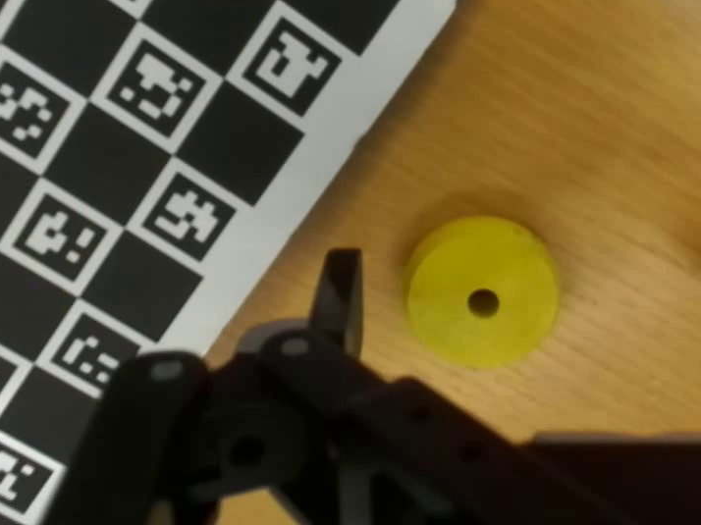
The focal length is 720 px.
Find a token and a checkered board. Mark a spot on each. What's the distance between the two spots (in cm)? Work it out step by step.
Token: at (482, 290), depth ≈ 17.0 cm
Checkered board: at (34, 151), depth ≈ 15.1 cm
Difference across the image ≈ 10.1 cm
Depth difference = 17.0 - 15.1 = 1.9 cm
Straight-line distance = sqrt(difference across the image^2 + depth difference^2) = sqrt(10.1^2 + 1.9^2) = 10.3 cm
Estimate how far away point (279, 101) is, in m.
0.150
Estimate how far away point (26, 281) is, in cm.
15.8
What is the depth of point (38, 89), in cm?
14.7
